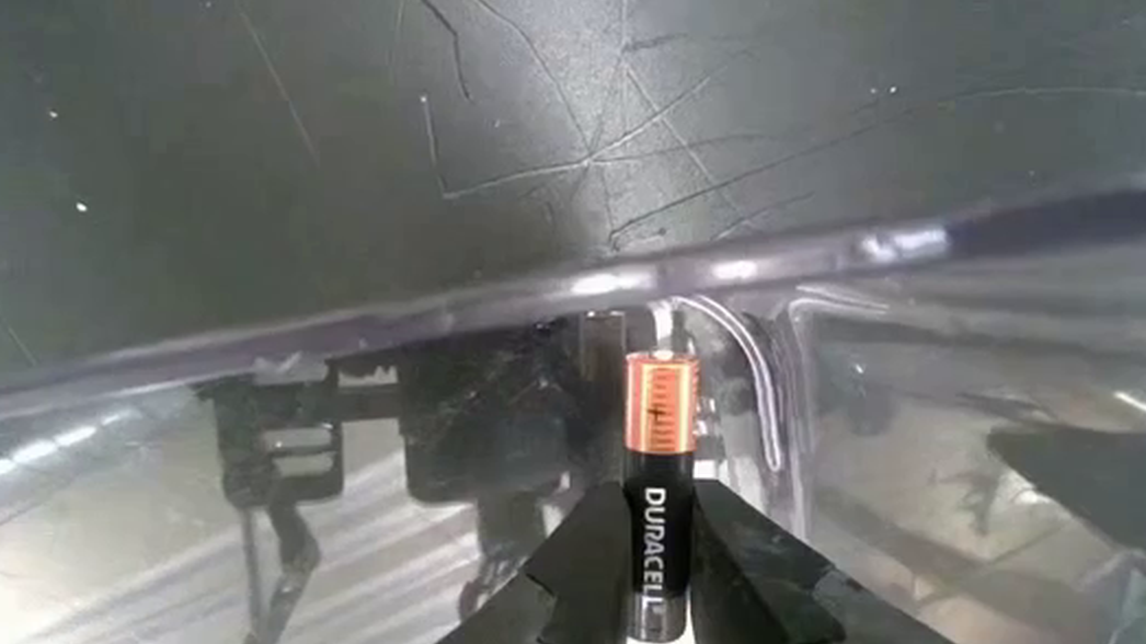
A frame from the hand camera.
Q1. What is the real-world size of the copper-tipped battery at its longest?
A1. ~4.0 cm.

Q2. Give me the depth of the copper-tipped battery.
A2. ~9.4 cm.

